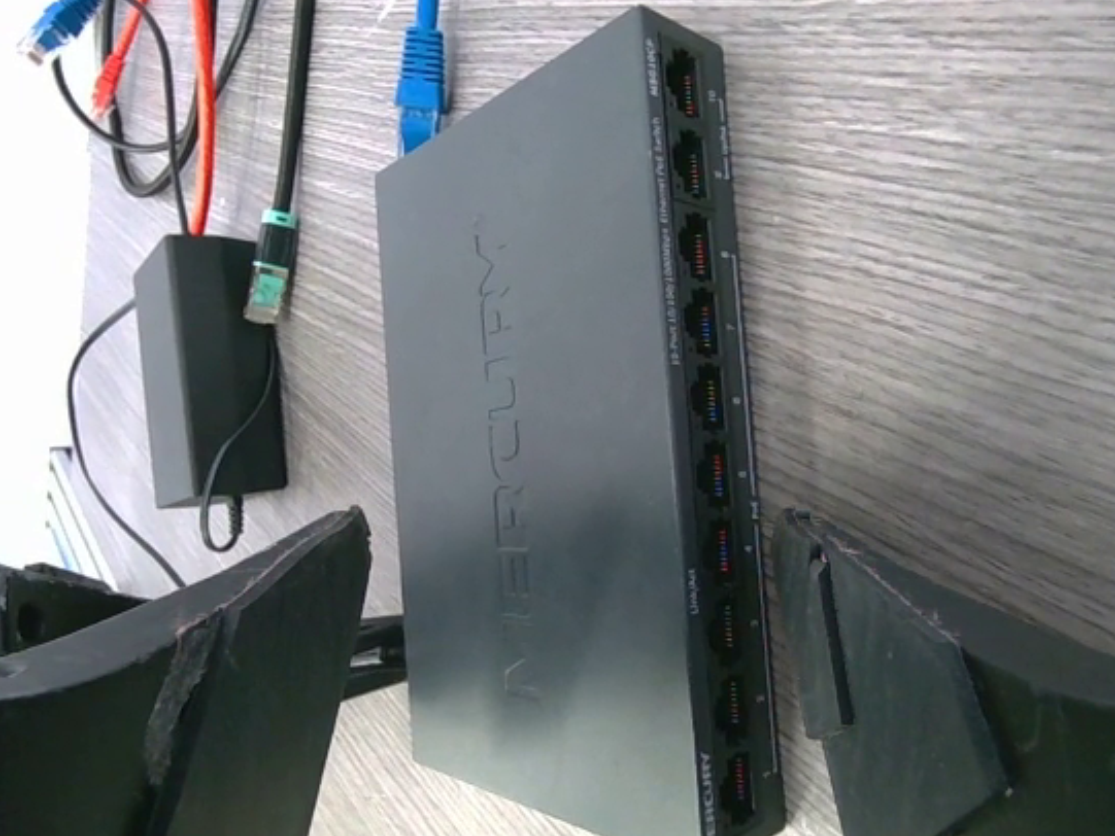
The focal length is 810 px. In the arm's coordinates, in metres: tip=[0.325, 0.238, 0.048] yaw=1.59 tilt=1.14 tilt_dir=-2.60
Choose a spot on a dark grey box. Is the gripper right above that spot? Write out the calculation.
Dark grey box: pixel (586, 614)
Where the gripper would land: (606, 532)
Gap right in the image ≈ -0.006 m
Gap up in the image ≈ -0.017 m
Image right, in the arm's axes = (cos(yaw), sin(yaw)) = (cos(1.59), sin(1.59)) = (-0.019, 1.000)
Image up, in the arm's axes = (-sin(yaw), cos(yaw)) = (-1.000, -0.019)
Move = gap right × image right + gap up × image up = -0.006 × (-0.019, 1.000) + (-0.017) × (-1.000, -0.019) = (0.017, -0.006) m
Goal = tip + move = (0.325, 0.238) + (0.017, -0.006) = (0.342, 0.232) m
Length of the move = √(0.017² + (-0.006)²) = 0.018 m
Lined up (within 0.02 m)? 0.018 < 0.02, so yes
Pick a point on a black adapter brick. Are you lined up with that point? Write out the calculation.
Black adapter brick: pixel (205, 357)
Where the gripper would land: (606, 532)
Gap right in the image ≈ -0.219 m
Gap up in the image ≈ 0.055 m
Image right, in the arm's axes = (cos(yaw), sin(yaw)) = (cos(1.59), sin(1.59)) = (-0.019, 1.000)
Image up, in the arm's axes = (-sin(yaw), cos(yaw)) = (-1.000, -0.019)
Move = gap right × image right + gap up × image up = -0.219 × (-0.019, 1.000) + 0.055 × (-1.000, -0.019) = (-0.051, -0.220) m
Goal = tip + move = (0.325, 0.238) + (-0.051, -0.220) = (0.274, 0.018) m
Length of the move = √((-0.051)² + (-0.220)²) = 0.226 m
Lined up (within 0.02 m)? 0.226 ≥ 0.02, so no
